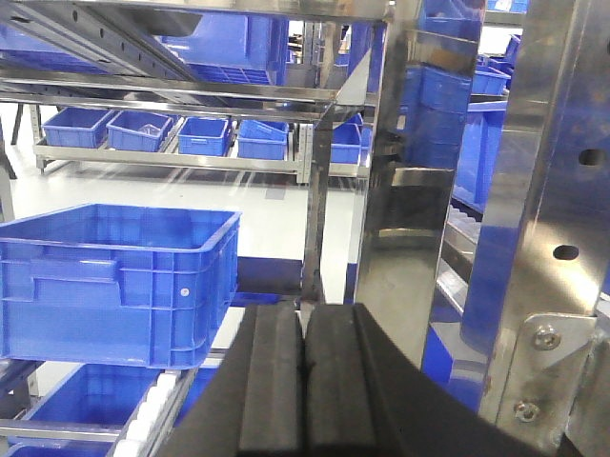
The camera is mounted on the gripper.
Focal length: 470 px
Query: How far back is the point at (167, 379) relative to the point at (502, 239), as seen by the camera, in cm?
Result: 38.2 cm
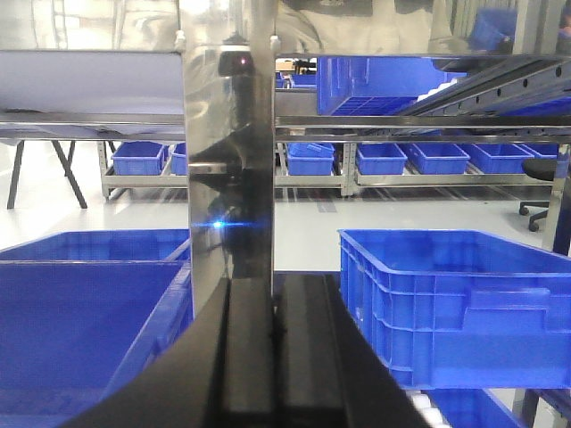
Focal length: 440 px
Query: How far back is the point at (128, 361) relative to the point at (318, 297), as seen by the camera, in cm?
Result: 20.0 cm
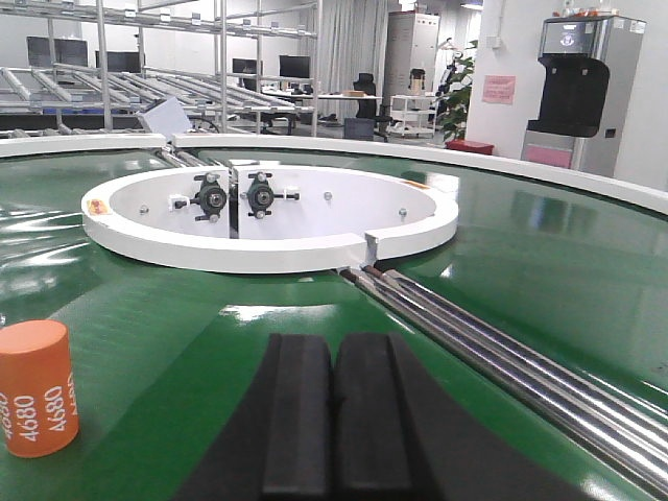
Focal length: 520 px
Query: How far back is the point at (282, 220) relative to the point at (28, 471), as seen by the camera, in cm?
Result: 83.1 cm
